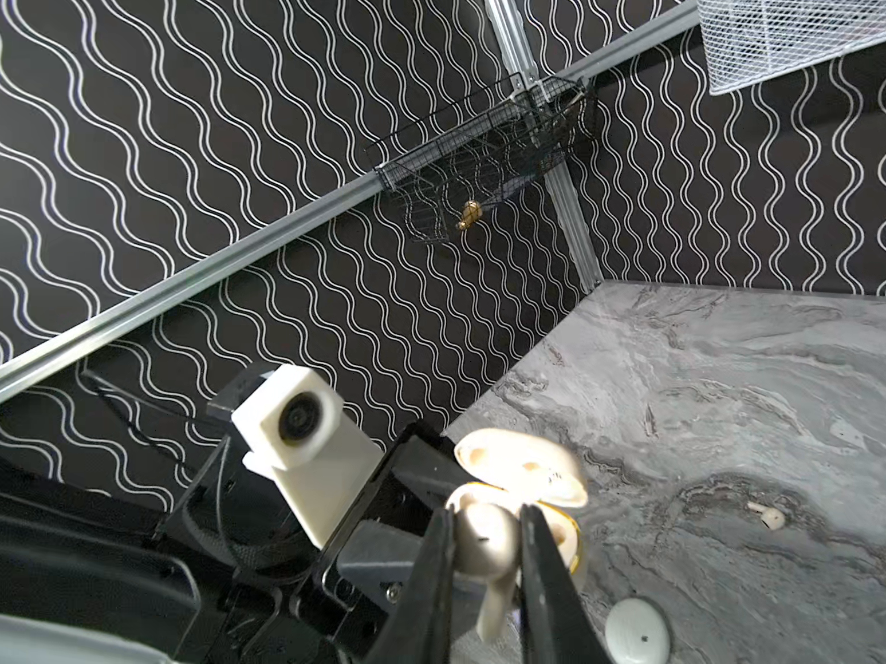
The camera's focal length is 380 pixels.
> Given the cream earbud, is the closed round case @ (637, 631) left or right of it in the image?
right
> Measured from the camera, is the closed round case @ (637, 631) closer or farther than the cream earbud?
farther
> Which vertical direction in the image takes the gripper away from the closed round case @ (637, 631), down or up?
up
